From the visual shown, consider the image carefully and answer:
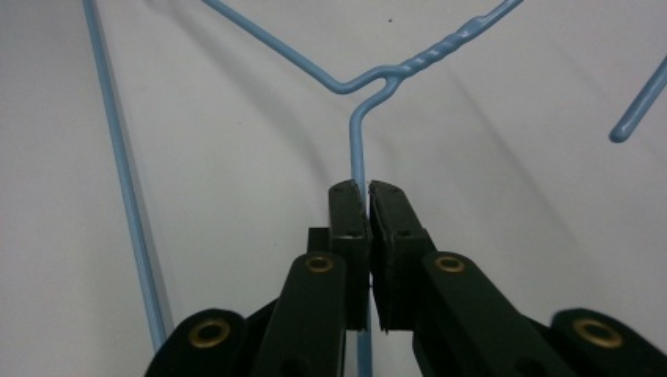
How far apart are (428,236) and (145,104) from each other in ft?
0.496

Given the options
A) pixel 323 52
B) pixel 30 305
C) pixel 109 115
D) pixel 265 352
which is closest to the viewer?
pixel 265 352

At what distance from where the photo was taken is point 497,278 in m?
0.136

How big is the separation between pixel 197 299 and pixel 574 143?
18.3 cm

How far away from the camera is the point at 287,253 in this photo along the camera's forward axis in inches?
5.39

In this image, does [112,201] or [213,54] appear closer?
[112,201]

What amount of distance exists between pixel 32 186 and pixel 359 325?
15.4cm

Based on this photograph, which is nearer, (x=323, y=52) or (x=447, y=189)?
(x=447, y=189)

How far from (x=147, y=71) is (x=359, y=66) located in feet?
0.354

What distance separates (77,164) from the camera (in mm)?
149

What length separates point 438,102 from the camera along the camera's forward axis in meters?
0.171

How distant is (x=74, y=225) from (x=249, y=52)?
114mm

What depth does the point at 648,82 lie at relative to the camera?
177 millimetres

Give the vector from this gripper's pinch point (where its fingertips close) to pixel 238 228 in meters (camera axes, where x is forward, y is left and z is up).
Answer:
(0.028, 0.048, -0.010)

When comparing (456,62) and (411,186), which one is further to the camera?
(456,62)

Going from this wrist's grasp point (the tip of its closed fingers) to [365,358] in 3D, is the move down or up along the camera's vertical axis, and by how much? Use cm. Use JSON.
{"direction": "down", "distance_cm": 4.7}

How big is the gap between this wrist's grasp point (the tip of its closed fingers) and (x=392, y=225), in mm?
36

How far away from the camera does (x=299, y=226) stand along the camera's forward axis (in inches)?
5.57

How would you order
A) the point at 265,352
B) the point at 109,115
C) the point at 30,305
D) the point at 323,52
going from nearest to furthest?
the point at 265,352
the point at 30,305
the point at 109,115
the point at 323,52

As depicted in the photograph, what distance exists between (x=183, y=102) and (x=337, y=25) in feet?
0.305

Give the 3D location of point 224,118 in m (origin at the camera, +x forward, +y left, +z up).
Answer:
(0.162, 0.052, 0.033)

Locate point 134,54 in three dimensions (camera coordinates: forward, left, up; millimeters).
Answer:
(175, 103, 69)

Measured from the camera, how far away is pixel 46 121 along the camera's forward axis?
157 millimetres

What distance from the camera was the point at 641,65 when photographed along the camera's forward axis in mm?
186

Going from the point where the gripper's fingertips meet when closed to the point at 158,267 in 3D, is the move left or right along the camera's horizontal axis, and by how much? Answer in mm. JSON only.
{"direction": "left", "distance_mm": 77}

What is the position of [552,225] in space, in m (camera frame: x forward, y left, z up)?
(0.146, -0.095, -0.016)

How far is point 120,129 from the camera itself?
0.515ft
